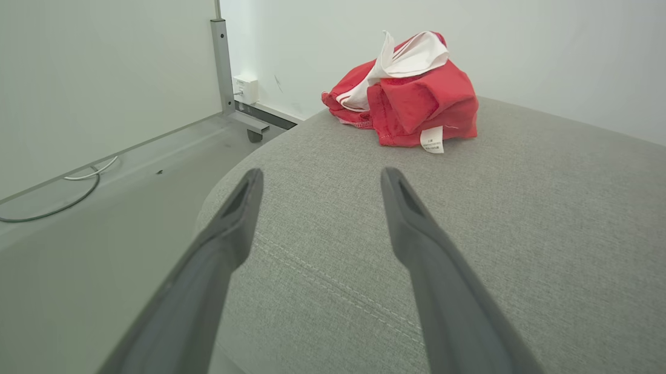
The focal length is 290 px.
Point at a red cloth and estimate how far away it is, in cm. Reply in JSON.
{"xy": [419, 103], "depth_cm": 29.0}
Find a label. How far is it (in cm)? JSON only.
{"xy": [430, 134], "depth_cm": 32.4}
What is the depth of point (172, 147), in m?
0.99
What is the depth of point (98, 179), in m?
0.80
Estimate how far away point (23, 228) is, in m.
0.64
